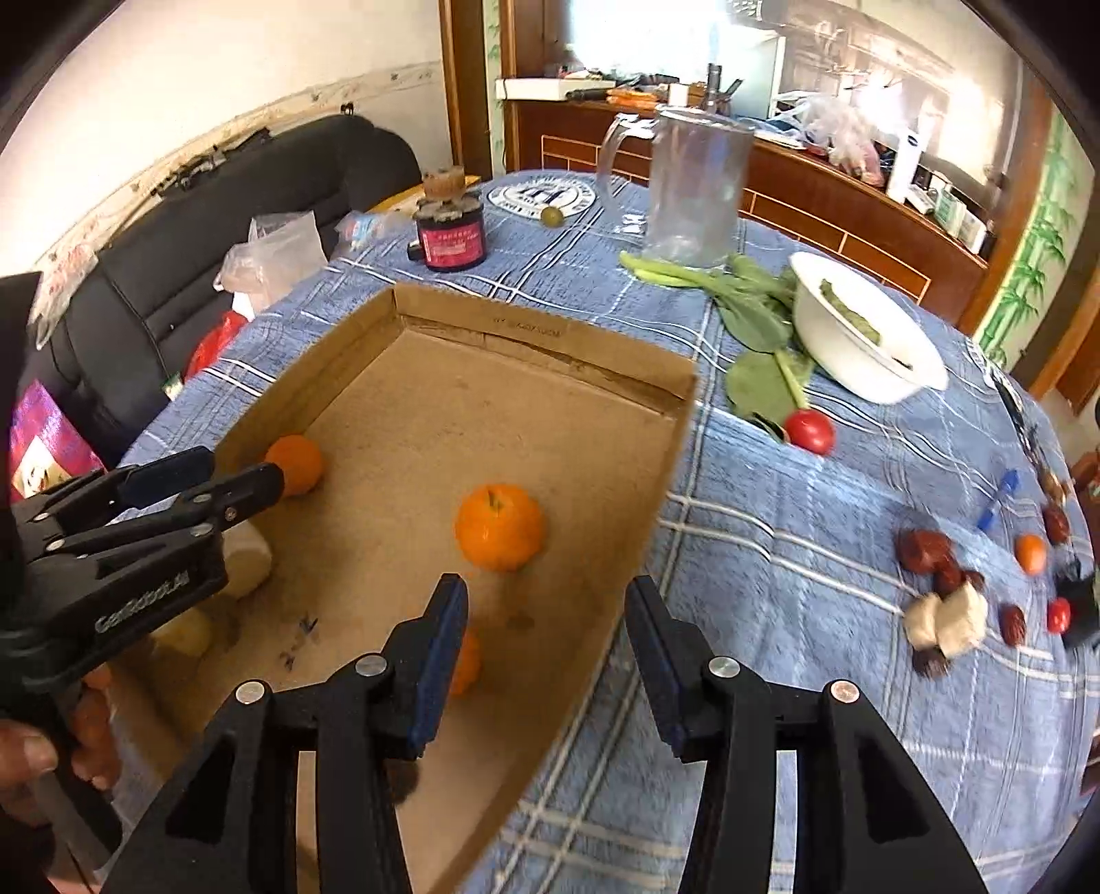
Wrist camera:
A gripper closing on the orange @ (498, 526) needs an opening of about 3.6 centimeters.
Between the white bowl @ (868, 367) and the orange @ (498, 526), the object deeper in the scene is the white bowl.
